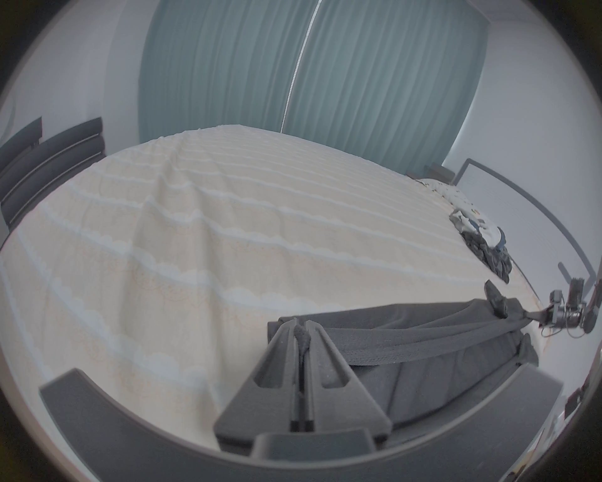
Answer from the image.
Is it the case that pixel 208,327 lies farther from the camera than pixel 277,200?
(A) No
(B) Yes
A
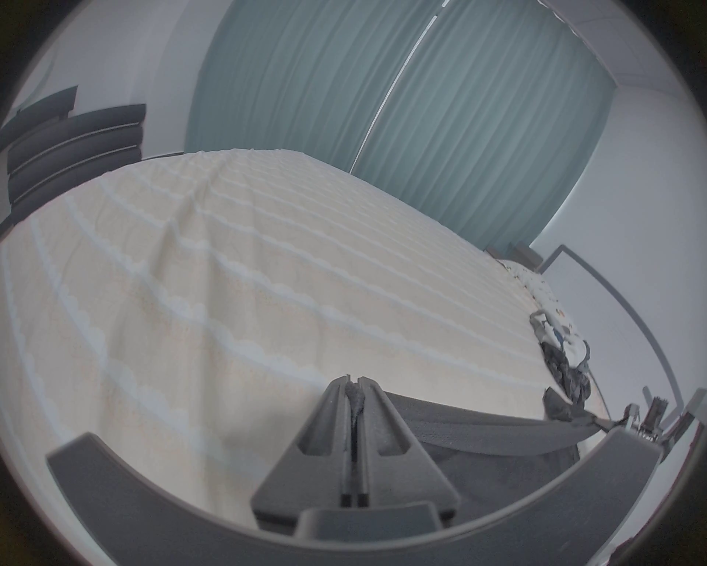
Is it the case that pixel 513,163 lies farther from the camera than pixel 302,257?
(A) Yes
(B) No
A
